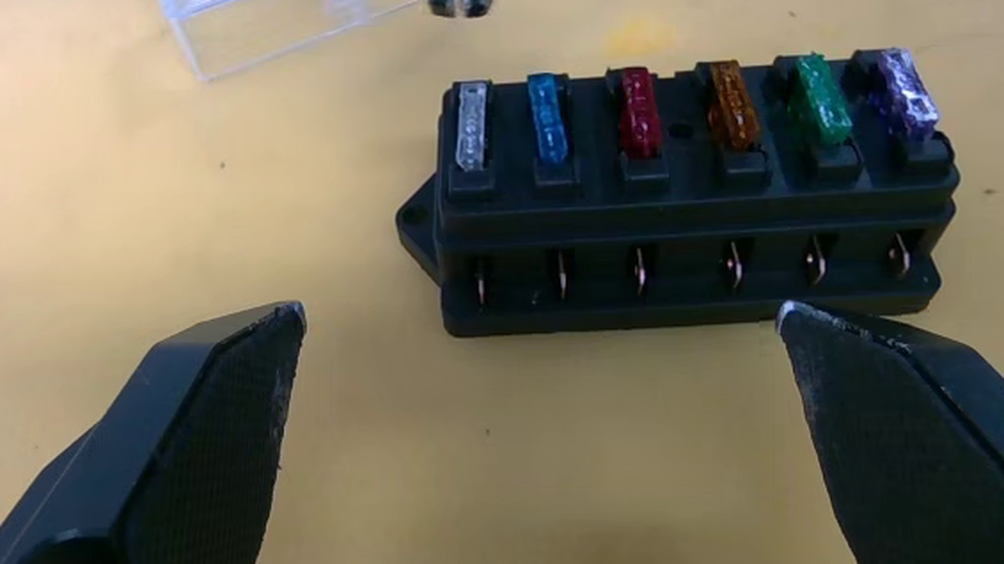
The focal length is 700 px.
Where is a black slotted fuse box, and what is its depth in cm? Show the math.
Pixel: (627, 199)
Endpoints: (402, 208), (958, 178)
Apparent size = sqrt((958 - 402)^2 + (208 - 178)^2) = 557 px
True size ≈ 10.6 cm
Depth = focal length * true size / apparent size = 700 * 10.6 / 557 = 13.3 cm
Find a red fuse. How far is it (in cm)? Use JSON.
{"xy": [643, 139], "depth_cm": 12.7}
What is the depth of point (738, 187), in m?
0.13
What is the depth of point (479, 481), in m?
0.12
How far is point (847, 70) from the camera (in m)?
0.14
